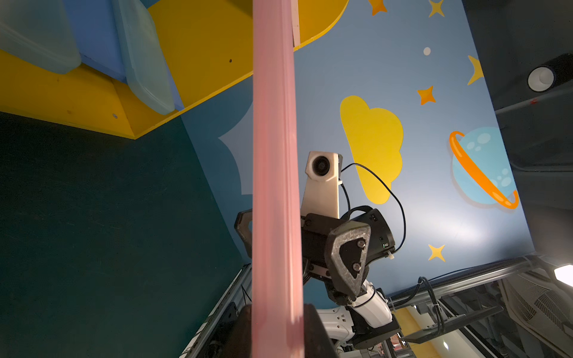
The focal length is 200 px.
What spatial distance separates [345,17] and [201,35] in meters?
0.499

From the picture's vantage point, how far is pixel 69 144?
0.324 metres

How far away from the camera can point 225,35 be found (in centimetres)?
39.6

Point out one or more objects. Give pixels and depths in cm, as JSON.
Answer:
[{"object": "pink pencil case", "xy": [275, 186], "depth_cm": 8.3}]

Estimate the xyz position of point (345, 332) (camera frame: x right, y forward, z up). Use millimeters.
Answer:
(145, 463, -296)

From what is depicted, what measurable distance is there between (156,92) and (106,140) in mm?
171

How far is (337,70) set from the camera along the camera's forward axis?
670mm

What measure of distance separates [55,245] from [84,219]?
0.050 meters

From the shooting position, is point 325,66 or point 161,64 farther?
point 325,66

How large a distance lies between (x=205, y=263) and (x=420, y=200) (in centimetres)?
72.0

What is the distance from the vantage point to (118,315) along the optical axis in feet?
1.000

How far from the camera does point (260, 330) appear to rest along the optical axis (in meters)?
0.073

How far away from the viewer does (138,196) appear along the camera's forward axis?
0.413 metres

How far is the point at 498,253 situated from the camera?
686 mm

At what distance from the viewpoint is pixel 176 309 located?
40.8 centimetres

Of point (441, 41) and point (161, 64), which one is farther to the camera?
point (441, 41)

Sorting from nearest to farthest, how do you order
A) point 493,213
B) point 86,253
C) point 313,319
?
point 313,319 < point 86,253 < point 493,213

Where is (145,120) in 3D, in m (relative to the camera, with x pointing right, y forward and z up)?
(-0.299, 0.437, 0.151)
